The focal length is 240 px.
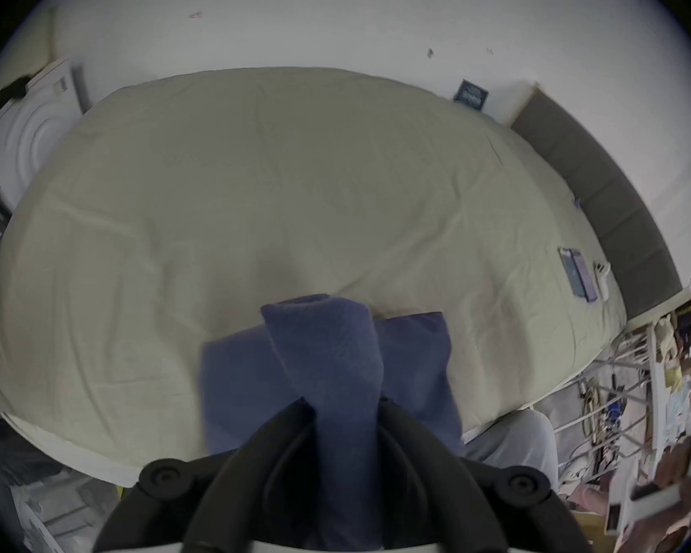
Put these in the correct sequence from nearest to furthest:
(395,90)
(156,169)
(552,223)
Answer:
1. (156,169)
2. (552,223)
3. (395,90)

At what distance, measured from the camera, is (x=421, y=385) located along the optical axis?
207 millimetres

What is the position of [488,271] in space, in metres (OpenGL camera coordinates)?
(0.223, 0.010, -0.327)

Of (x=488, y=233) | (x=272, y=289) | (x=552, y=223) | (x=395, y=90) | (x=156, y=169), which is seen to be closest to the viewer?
(x=272, y=289)

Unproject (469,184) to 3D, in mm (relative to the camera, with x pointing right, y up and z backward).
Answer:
(258, 195, -428)

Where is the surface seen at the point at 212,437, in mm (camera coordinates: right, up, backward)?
(-119, -139, -153)

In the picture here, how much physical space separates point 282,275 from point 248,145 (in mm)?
248

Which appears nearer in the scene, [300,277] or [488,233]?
[300,277]

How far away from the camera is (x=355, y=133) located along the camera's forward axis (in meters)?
0.410

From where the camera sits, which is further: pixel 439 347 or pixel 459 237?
pixel 459 237

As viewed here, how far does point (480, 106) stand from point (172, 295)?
56.72 inches

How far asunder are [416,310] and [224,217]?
257mm

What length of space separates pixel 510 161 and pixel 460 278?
23.63 inches

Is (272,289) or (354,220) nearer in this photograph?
(272,289)

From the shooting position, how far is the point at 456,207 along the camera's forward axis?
37.5 cm

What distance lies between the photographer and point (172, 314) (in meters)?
0.197

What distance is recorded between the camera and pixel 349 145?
1.255ft

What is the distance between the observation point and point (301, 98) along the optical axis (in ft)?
1.493

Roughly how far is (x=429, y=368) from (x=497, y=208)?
0.389 meters

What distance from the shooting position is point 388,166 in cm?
37.8

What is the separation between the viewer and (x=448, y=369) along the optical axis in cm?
24.4

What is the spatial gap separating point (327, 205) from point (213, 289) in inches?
6.93

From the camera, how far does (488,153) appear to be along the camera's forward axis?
555 mm
